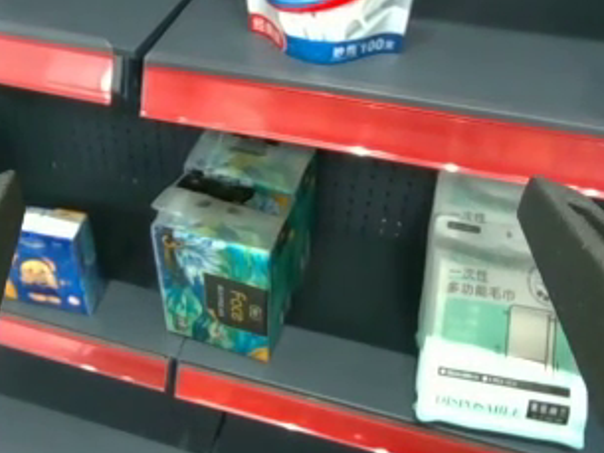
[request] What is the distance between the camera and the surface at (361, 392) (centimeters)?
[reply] I'd estimate 73.2cm.
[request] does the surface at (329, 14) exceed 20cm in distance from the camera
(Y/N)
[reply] Y.
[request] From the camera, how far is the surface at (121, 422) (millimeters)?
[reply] Around 1008mm.
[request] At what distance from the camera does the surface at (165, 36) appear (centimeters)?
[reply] About 50.5cm.
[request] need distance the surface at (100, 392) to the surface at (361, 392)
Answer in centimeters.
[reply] 51.0cm or so.
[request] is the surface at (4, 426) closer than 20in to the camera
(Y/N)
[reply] N.
